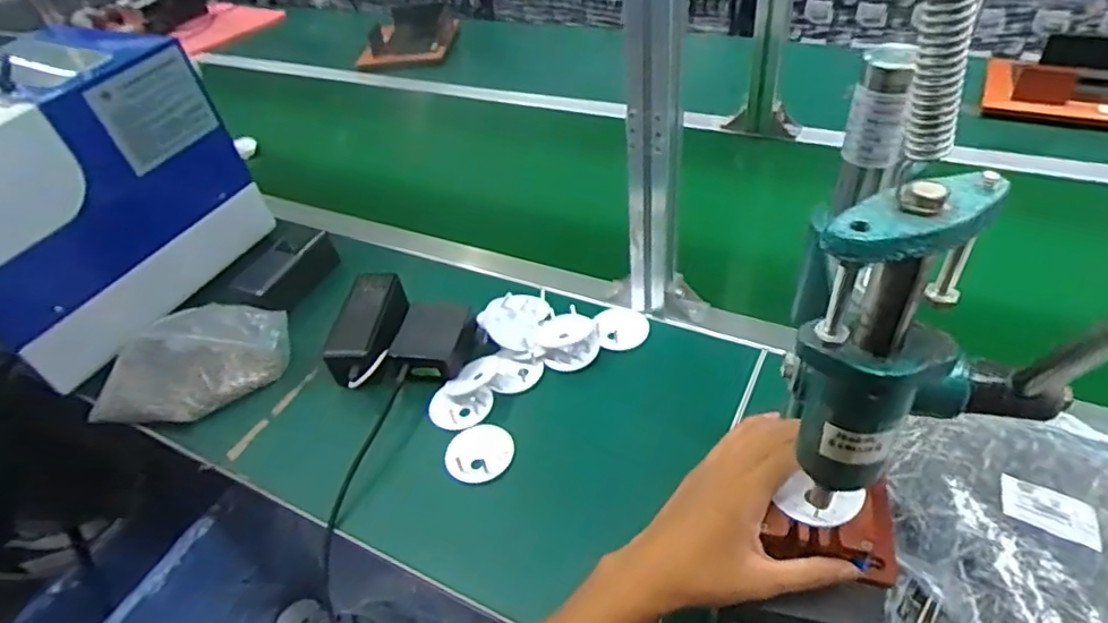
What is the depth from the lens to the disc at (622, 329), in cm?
68.3
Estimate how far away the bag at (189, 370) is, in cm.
65.4
